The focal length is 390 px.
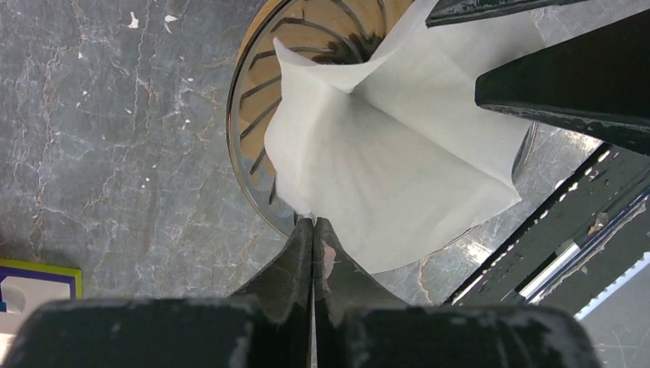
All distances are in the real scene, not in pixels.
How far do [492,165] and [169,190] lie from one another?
25.1cm

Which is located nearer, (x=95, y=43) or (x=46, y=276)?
(x=95, y=43)

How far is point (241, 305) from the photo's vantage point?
34mm

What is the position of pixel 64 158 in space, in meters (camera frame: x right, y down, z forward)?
(-0.202, -0.020, 0.298)

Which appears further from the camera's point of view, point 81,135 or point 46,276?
point 46,276

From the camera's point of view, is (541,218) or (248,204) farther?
(541,218)

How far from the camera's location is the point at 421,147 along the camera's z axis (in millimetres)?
157

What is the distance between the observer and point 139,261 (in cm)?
34.2

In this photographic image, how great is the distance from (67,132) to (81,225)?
8.1cm

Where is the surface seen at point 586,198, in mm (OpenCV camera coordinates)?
(228, 12, 344)

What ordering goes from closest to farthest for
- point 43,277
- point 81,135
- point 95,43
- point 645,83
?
point 645,83 → point 95,43 → point 81,135 → point 43,277

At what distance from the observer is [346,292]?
0.08 meters

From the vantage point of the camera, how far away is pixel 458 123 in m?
0.15

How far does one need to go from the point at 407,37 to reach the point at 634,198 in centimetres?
33.1

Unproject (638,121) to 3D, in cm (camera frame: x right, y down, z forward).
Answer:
(6.9, -1.4, 8.6)

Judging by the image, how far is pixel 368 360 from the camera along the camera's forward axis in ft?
0.10

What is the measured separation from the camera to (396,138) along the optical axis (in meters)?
0.16

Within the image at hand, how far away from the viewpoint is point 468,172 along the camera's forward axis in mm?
155

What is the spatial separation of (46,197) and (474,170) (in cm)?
32.5

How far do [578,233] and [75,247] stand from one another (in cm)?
44.7

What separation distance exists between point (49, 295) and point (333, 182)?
0.960 ft

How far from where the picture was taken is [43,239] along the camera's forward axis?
1.070 feet

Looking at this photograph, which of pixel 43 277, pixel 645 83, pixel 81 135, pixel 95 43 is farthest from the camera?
pixel 43 277
